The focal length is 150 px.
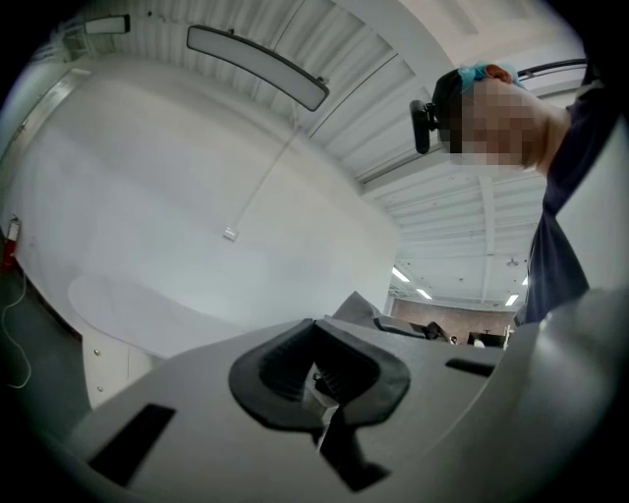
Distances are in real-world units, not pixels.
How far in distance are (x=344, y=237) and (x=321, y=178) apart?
0.601m

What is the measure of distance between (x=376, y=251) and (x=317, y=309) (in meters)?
0.954

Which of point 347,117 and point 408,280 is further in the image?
point 408,280

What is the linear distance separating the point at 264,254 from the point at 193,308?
1.963 ft

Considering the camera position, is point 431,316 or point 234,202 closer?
point 234,202

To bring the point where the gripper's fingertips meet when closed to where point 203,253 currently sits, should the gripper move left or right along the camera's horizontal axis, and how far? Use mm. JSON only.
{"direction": "left", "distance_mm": 708}

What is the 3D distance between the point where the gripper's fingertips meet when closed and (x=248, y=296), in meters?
0.977

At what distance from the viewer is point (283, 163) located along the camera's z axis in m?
1.127

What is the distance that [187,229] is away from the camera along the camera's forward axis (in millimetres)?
760

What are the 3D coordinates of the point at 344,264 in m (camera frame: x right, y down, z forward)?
(0.279, 0.153, 1.369)

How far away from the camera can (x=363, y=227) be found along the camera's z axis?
154.6cm

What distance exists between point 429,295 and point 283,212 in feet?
15.714

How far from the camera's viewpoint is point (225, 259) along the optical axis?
2.874 feet

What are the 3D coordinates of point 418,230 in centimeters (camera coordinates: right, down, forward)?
(151.6, -26.7, 191.0)

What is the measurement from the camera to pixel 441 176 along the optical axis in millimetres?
1071

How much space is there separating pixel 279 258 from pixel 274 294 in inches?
10.26

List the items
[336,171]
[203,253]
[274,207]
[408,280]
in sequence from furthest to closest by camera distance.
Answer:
[408,280] → [336,171] → [274,207] → [203,253]

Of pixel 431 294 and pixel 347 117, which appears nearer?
pixel 347 117

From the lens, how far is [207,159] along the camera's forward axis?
82.7cm

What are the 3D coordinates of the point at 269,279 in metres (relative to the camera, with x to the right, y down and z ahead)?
(-0.320, 0.221, 1.015)

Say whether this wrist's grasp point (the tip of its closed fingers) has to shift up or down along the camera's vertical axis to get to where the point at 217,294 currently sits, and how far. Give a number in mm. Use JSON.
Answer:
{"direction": "down", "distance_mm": 241}

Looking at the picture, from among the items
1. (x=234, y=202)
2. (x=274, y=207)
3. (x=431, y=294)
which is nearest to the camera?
(x=234, y=202)

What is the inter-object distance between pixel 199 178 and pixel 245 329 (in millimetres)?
1088

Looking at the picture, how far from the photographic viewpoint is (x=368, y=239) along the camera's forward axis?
157.2cm

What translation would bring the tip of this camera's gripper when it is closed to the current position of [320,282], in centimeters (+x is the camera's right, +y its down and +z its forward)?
(4.3, 23.3, 111.6)

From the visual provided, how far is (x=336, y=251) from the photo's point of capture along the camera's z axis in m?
1.333

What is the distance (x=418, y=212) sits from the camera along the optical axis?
1.631 meters
